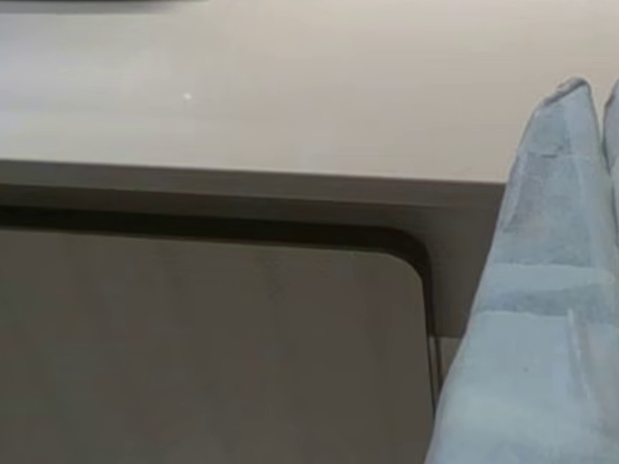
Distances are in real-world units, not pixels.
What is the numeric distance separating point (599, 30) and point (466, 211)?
13.2cm

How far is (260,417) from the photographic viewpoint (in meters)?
0.492

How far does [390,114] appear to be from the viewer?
1.332ft

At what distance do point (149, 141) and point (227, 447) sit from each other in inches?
7.32

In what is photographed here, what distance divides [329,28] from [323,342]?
6.06 inches

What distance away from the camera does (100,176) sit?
40.9 centimetres

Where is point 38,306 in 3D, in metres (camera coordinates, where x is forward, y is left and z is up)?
(0.471, 0.120, -0.033)

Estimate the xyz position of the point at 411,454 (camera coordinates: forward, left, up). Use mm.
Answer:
(489, -54, -114)

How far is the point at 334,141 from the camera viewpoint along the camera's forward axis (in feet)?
1.300

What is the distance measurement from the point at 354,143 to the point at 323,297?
7.1 centimetres

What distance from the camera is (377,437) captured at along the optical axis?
0.483 m

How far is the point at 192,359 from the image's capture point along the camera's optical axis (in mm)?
472

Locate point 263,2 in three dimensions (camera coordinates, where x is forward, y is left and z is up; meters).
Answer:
(0.498, 0.023, 0.120)

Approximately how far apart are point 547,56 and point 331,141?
0.115 meters

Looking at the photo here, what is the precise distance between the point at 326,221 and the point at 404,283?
0.042 meters

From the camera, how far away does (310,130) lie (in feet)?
1.331

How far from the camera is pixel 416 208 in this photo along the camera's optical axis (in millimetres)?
389

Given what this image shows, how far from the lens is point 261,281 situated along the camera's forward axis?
0.423 meters
